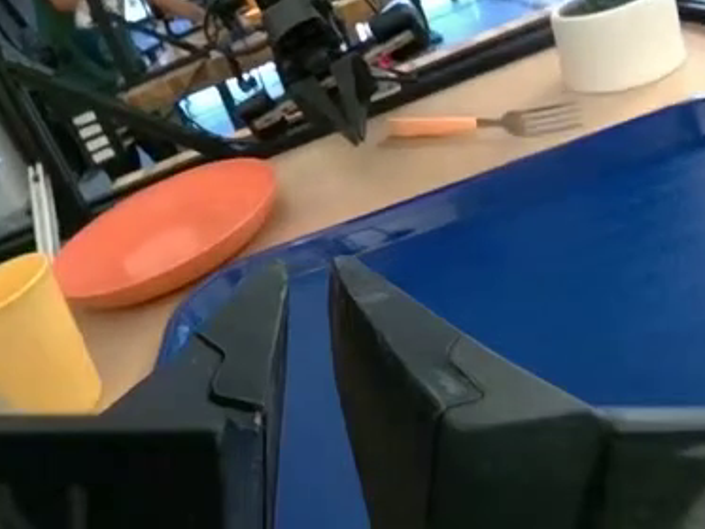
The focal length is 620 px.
> Poking the cup so it moves away from the image's vertical centre line: right or left side? Format: JSON
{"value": "right"}
> One statement says the cup is right of the image centre; another says it is left. Which should be accepted, the first or the second? Format: JSON
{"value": "the second"}
> Would cropping away the right half of this picture keep the part of the tray at (x=645, y=257) in view? Format: JSON
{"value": "no"}
> Cropping away the half of the image without the part of the tray at (x=645, y=257), which half would be kept, left or right? Format: JSON
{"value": "right"}
